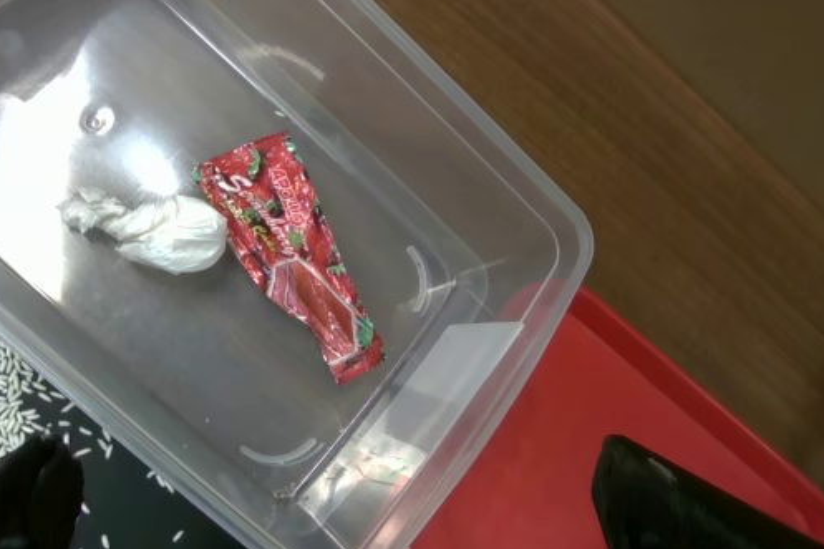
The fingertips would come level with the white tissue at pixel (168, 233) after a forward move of 6 in.
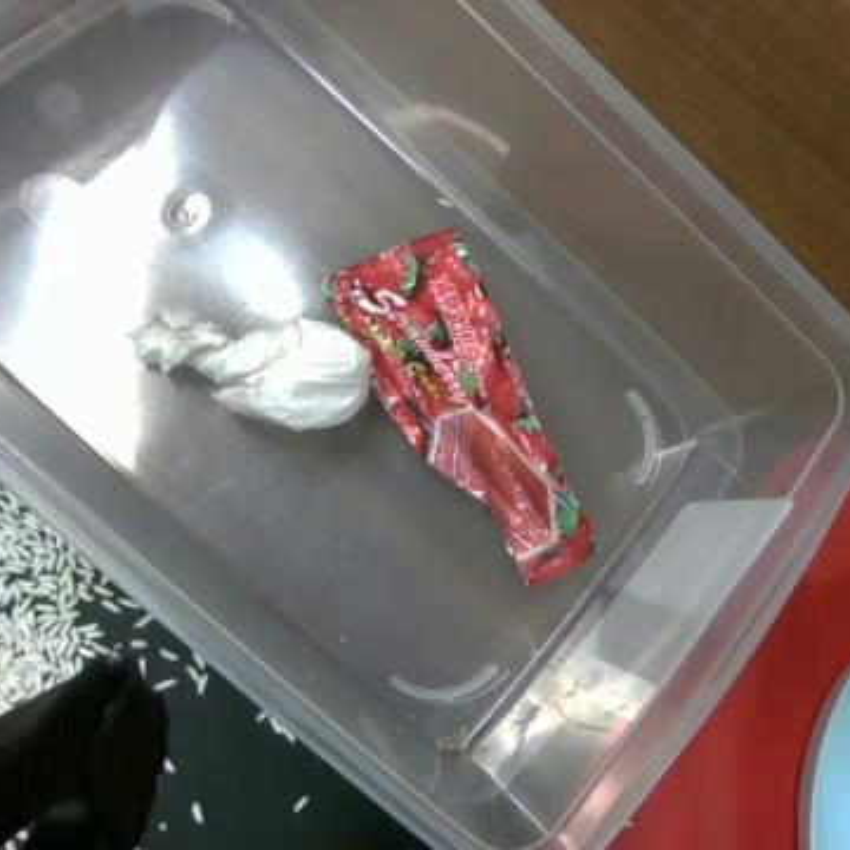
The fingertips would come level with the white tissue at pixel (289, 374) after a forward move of 6 in.
